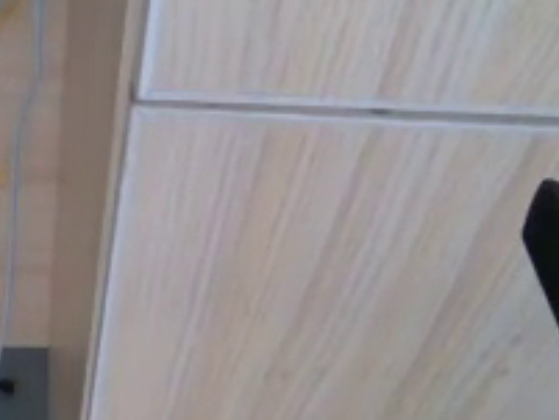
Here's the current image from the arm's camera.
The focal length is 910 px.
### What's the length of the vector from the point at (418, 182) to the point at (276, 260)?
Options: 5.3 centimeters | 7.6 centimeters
7.6 centimeters

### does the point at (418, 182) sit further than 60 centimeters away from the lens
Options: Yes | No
No

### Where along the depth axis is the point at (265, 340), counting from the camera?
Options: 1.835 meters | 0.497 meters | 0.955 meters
0.497 meters

